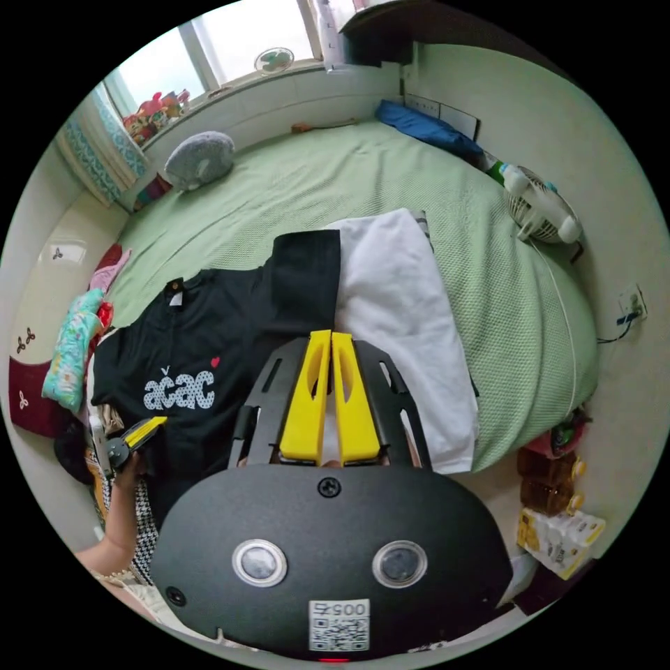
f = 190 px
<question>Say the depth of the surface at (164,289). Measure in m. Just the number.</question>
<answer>0.460</answer>
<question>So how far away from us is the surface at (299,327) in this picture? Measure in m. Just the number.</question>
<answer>0.257</answer>
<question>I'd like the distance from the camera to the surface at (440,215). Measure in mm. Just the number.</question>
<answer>409</answer>
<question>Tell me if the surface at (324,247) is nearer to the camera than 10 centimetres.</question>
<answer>No.</answer>
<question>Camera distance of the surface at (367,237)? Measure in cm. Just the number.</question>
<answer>27.9</answer>
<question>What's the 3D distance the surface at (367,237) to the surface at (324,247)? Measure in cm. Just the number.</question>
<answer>7.4</answer>
